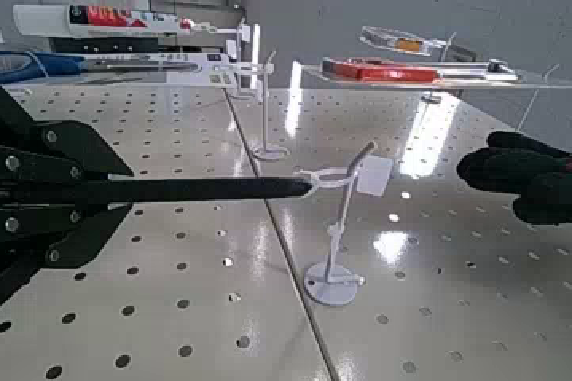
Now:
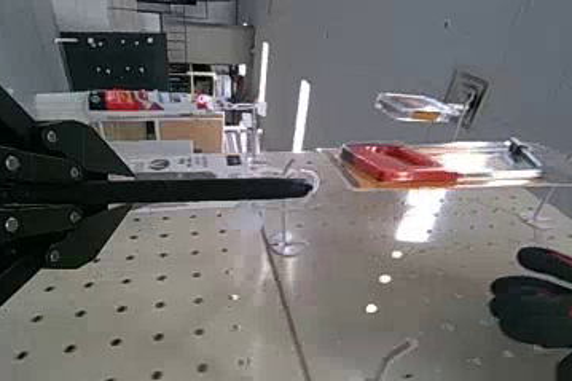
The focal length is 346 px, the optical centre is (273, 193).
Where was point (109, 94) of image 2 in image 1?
[90, 9]
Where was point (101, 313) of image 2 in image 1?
hidden
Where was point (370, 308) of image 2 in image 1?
hidden
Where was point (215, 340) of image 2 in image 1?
[195, 216]
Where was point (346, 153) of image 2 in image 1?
[328, 64]
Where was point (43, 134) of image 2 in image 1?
on the gripper
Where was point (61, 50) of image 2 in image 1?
hidden
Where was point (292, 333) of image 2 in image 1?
[271, 215]
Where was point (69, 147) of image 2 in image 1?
on the gripper
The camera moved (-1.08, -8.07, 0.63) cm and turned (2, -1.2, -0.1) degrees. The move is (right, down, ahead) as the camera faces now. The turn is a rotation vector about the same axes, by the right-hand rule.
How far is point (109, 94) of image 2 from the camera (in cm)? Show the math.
In image 1: (90, 9)
Lens distortion: small
With the camera's turn undone = (90, 9) rotated by (-2, 1.2, 0.1) degrees = (103, 26)
Disparity in y = 26 − 94 = -68 px
Pixels from centre = 26 − 193 = -167 px
Depth = (focal length × move down − pixels from centre × move ahead) / disparity = (346 × (-8.07) − (-167) × 0.63) / (-68) = (-2792.22 − (-105.21)) / (-68) = -2687.01 / (-68) = 39.5 cm
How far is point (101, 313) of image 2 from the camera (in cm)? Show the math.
In image 1: hidden, so can't triangulate
Estimated depth ≈ 26.0 cm
